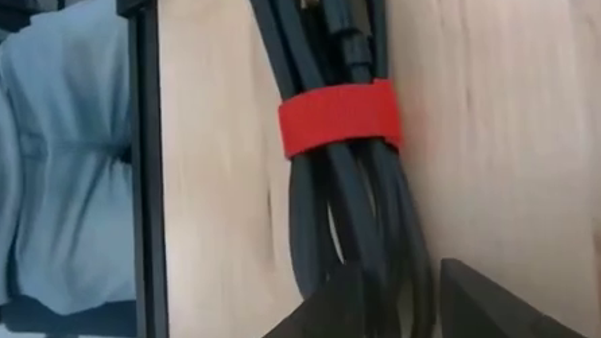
Query: I want to know how far the red strap is from the camera. Give it in inches. Reply in plain English.
Result: 4 in or so.
Query: Does the red strap lie on the left-hand or right-hand side of the gripper? Reply in plain English.
Result: Hmm, left.
